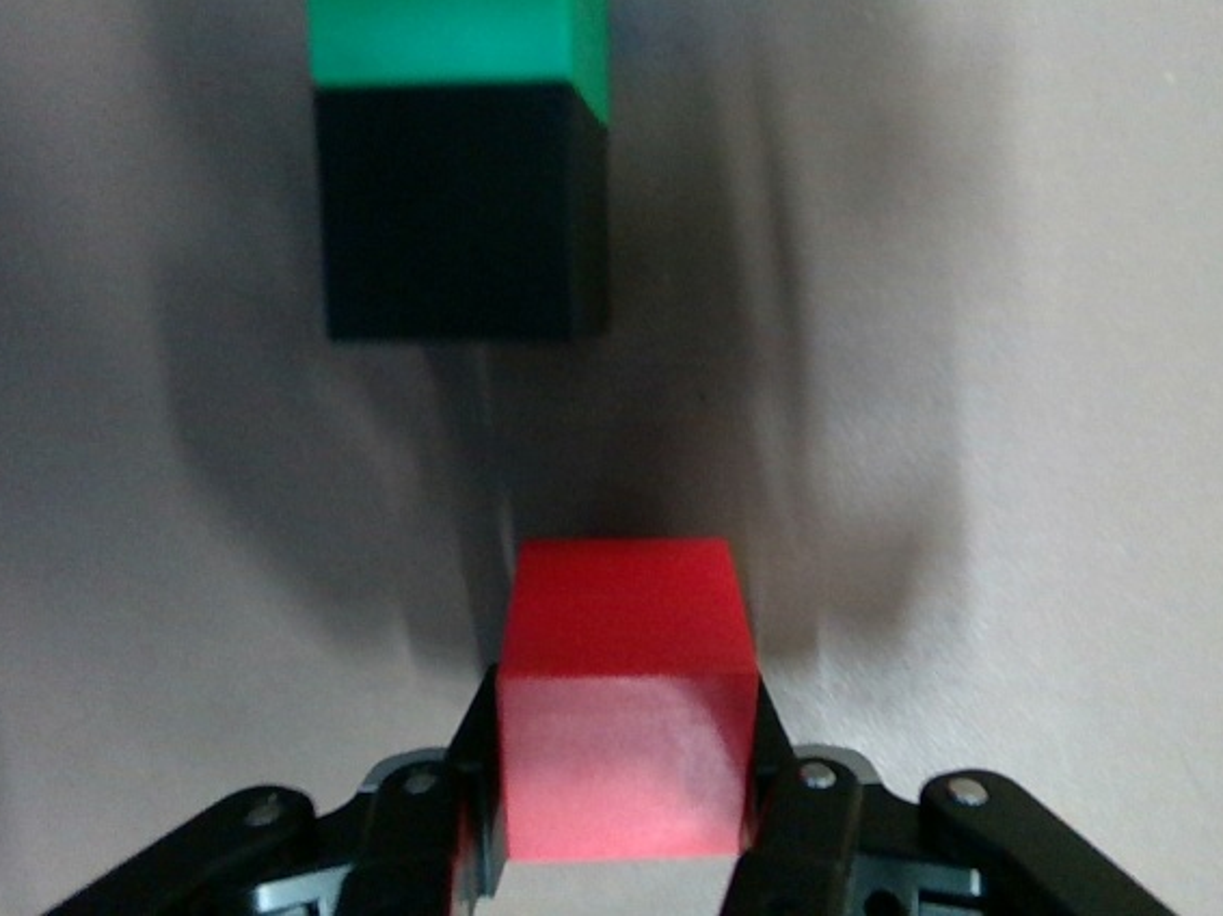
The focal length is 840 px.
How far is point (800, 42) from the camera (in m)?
0.141
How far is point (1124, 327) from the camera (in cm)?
14.5
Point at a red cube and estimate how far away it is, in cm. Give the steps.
Location: (629, 666)
Edges: (628, 541), (628, 858)
Size in pixels = 858 - 541 = 317 px
Real size ≈ 5.1 cm
Depth = focal length × real size / size in pixels = 840 × 5.1 / 317 = 13.5 cm
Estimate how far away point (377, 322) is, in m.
0.112
